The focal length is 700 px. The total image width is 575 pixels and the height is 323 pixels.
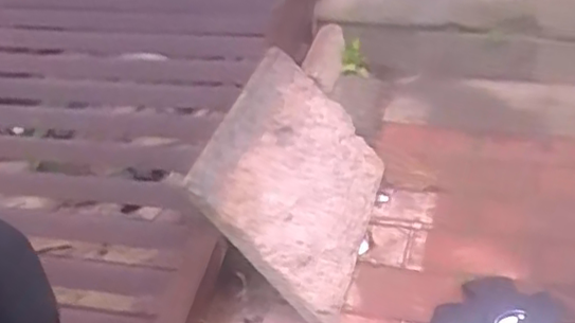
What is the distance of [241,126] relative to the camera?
0.99m

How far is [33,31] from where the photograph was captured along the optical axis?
5.440ft

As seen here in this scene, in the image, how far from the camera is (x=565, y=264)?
3.681 ft

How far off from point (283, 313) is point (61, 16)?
1012 mm

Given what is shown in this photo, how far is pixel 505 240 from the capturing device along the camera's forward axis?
1145 millimetres

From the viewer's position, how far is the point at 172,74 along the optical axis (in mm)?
1355

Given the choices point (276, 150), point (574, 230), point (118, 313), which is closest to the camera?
point (118, 313)

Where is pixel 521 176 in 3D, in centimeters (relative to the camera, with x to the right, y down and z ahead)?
(40.4, 2.6, 119.6)

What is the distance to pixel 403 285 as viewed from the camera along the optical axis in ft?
3.45

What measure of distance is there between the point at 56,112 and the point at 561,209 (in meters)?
0.89

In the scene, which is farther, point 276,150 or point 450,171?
point 450,171

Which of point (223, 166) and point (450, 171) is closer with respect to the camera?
point (223, 166)

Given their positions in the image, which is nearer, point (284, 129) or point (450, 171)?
point (284, 129)

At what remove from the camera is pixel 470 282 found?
1050 millimetres

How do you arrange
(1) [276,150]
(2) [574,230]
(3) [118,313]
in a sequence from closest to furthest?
(3) [118,313], (1) [276,150], (2) [574,230]

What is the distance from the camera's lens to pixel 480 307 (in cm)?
98.8

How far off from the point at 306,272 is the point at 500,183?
434 millimetres

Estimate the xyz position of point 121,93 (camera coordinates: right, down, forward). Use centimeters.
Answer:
(-32.0, -13.0, 136.2)

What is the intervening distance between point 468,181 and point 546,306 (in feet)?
0.94

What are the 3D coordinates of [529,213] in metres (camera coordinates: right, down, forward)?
(0.408, 0.087, 1.162)

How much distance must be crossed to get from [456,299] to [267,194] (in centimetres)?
33.3

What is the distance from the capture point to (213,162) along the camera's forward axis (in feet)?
2.96

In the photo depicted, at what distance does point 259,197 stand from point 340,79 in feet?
1.87
